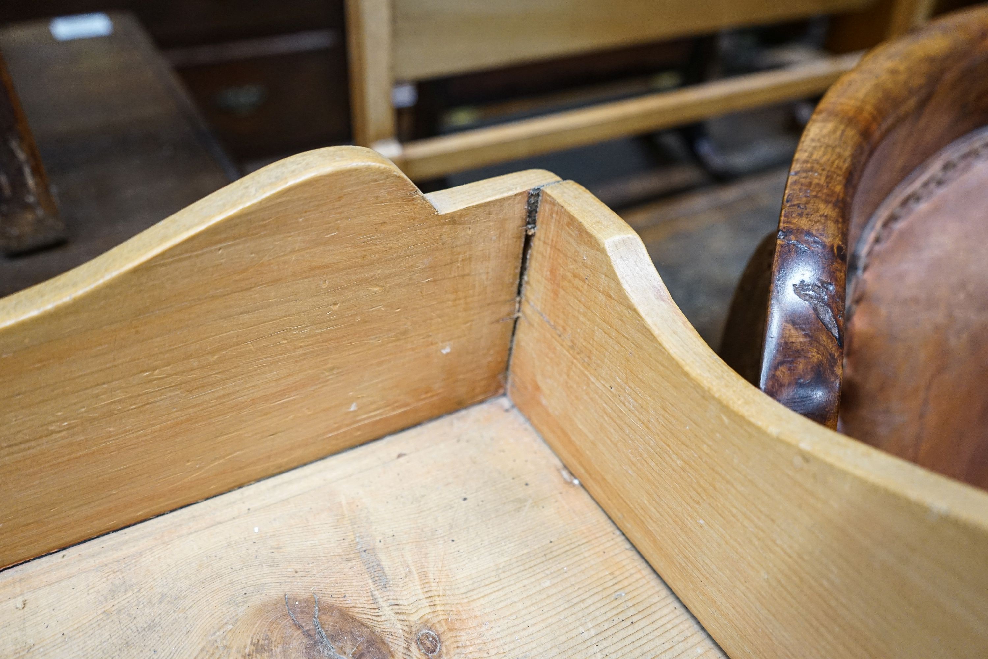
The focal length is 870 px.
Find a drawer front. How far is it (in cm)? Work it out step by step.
Pixel: (274, 101)
Edge pixels: (197, 101), (347, 101)
Apparent size = 347 - 197 = 150 px
Actual size ≈ 19.3 cm
Depth = focal length × actual size / apparent size = 870 × 19.3 / 150 = 111.9 cm
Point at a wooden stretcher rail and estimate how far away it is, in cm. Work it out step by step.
Pixel: (617, 117)
Edge pixels: (399, 164), (858, 57)
Apparent size = √((858 - 399)² + (164 - 57)²) = 471 px
Actual size ≈ 49.1 cm
Depth = focal length × actual size / apparent size = 870 × 49.1 / 471 = 90.7 cm
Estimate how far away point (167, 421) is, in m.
0.463
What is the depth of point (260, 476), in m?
0.505
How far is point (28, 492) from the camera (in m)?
0.452
